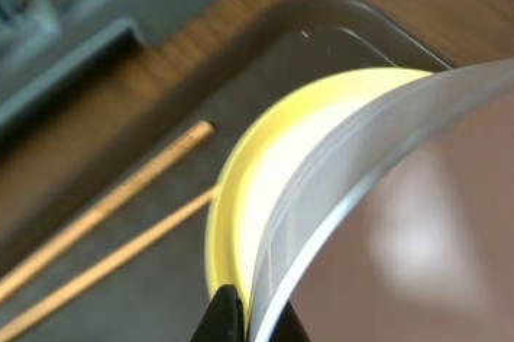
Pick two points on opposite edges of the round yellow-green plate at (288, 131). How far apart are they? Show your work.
Physical span: about 13.3 cm
Opposite edges: (207, 274), (361, 69)
Span in pixels = sqrt((361 - 207)^2 + (274 - 69)^2) = 256 px
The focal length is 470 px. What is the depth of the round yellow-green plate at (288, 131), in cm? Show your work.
Distance = focal length * physical span / span in pixels = 470 * 13.3 / 256 = 24.4 cm
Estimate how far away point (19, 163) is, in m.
0.257
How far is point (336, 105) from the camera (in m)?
0.250
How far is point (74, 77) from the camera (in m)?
0.260
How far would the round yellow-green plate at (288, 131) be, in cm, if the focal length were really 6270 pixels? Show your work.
Distance = focal length * physical span / span in pixels = 6270 * 13.3 / 256 = 325.7 cm
